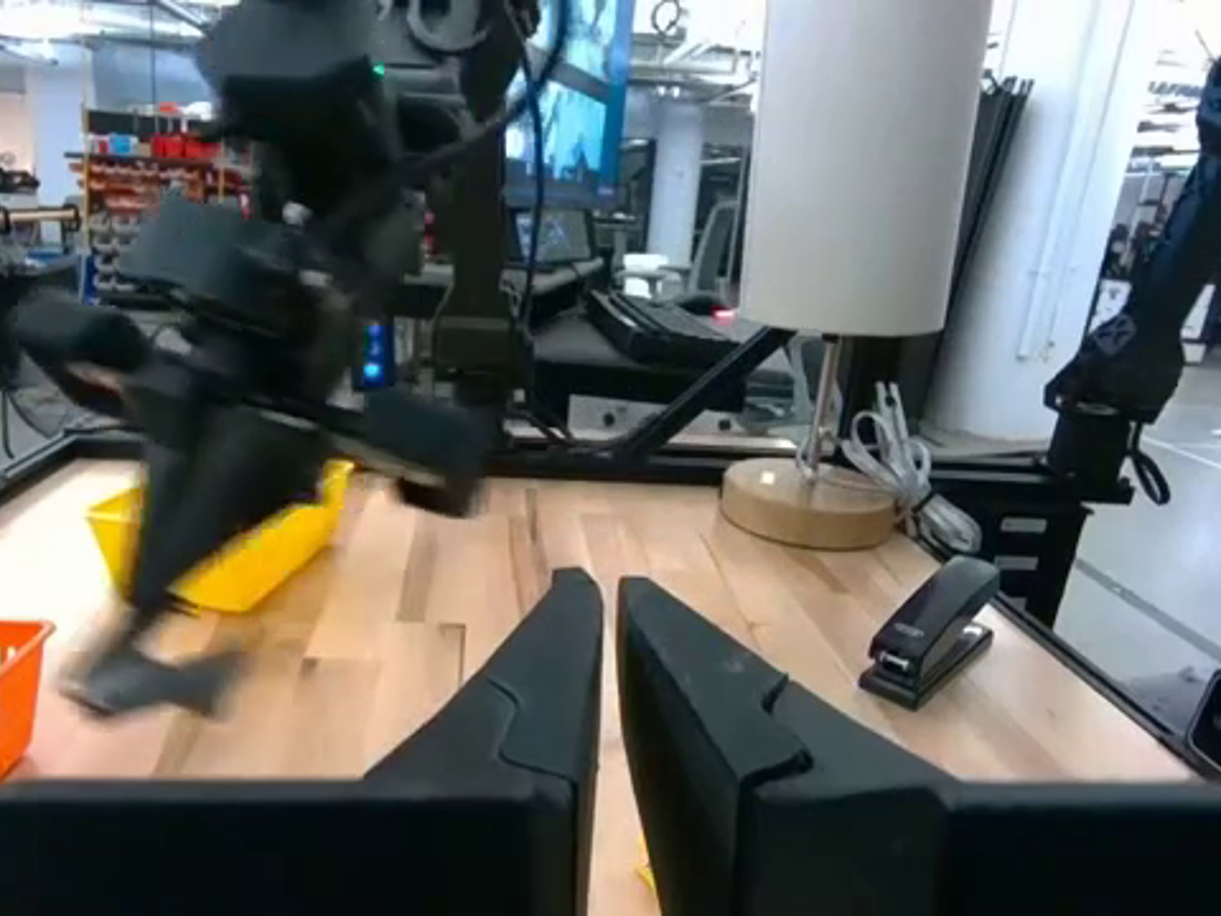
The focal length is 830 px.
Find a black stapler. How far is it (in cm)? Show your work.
Pixel: (929, 637)
Edges: (904, 603), (964, 663)
Size in the image = √((964 - 904)² + (663 - 603)²) = 85 px
True size ≈ 4.6 cm
Distance from the camera = focal length × true size / size in the image = 830 × 4.6 / 85 = 44.9 cm
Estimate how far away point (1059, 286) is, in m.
3.33
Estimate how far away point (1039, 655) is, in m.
0.47
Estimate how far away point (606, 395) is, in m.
0.87
